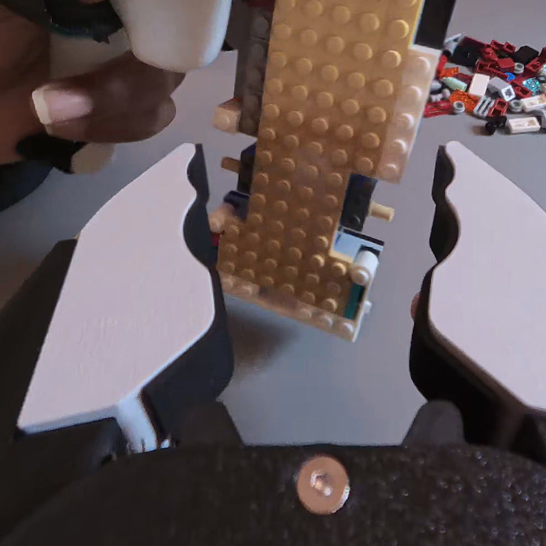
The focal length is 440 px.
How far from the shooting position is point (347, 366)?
0.196m

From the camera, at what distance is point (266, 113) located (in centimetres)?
12.7

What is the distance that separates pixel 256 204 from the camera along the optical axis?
14.5cm

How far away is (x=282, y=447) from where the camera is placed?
5.9 centimetres

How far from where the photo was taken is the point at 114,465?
0.060 meters

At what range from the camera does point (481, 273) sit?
8.0cm

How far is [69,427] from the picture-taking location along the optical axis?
0.069 meters

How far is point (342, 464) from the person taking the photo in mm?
57

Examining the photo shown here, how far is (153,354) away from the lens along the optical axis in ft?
0.244
